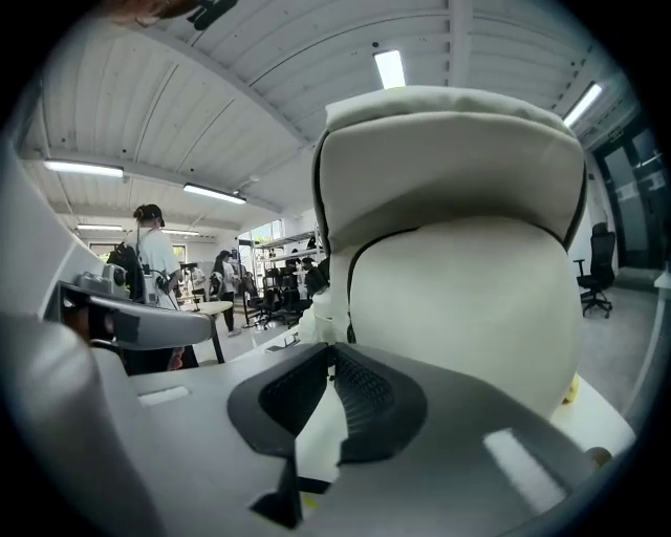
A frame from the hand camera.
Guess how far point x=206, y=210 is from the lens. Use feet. 10.1 feet
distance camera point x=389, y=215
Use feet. 0.4 feet
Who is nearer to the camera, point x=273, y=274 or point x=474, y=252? point x=474, y=252
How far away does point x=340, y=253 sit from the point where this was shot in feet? 0.6 feet
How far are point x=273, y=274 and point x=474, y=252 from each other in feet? 10.2 feet
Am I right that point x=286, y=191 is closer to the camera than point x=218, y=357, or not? no
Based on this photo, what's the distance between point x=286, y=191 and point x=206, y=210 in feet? 6.8 feet
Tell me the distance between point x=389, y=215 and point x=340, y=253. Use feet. 0.2 feet
